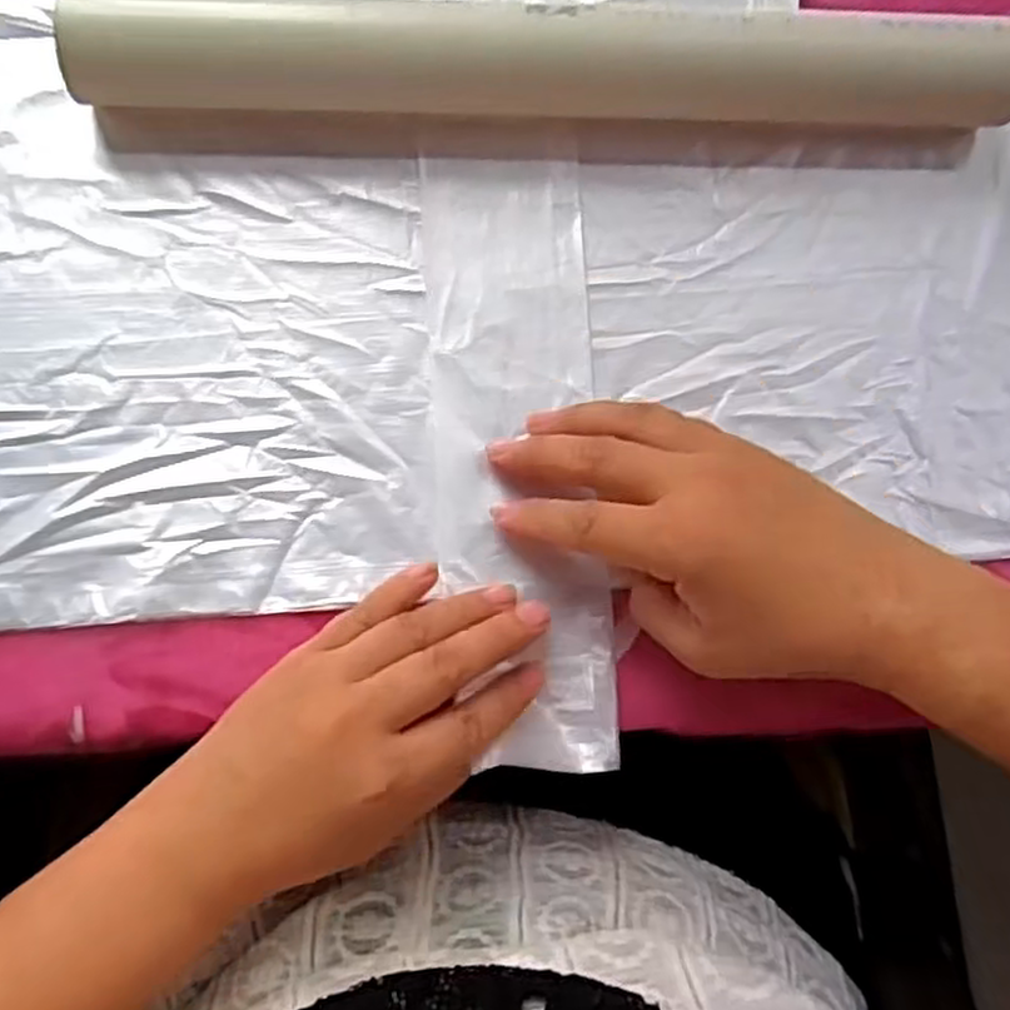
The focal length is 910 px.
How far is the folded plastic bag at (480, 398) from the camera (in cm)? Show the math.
Edges: (488, 156), (538, 770)
True span ≈ 23.1 cm
Span in pixels = √((538 − 488)² + (770 − 156)²) = 616 px
Distance = focal length × true span / span in pixels = 910 × 23.1 / 616 = 34.1 cm
